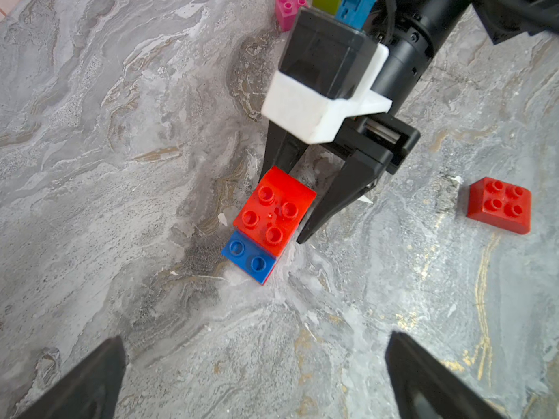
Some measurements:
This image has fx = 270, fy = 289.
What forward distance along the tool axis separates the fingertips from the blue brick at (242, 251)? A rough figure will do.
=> About 8cm
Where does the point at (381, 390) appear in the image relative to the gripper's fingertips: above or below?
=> Below
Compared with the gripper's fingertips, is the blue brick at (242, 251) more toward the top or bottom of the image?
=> Top
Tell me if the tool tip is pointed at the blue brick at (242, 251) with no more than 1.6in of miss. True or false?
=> True
